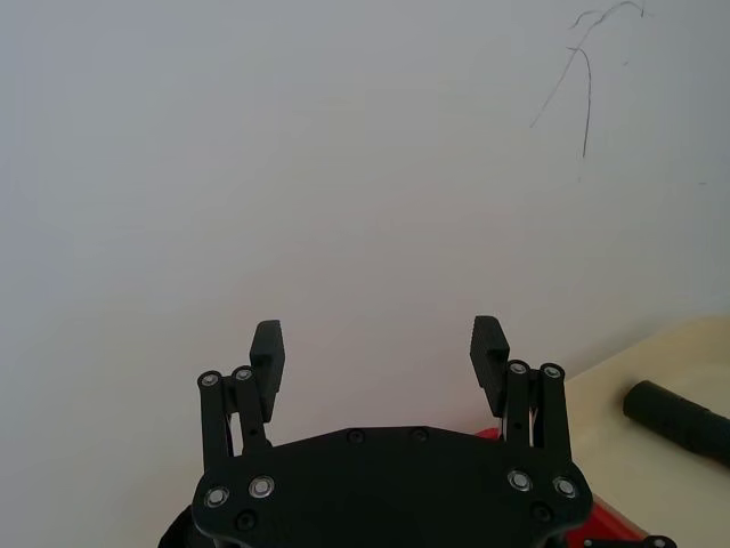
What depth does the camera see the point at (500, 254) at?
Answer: 44.5 centimetres
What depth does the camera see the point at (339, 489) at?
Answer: 10.6 centimetres
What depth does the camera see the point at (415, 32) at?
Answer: 34.0 centimetres
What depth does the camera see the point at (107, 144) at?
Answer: 28.0 centimetres
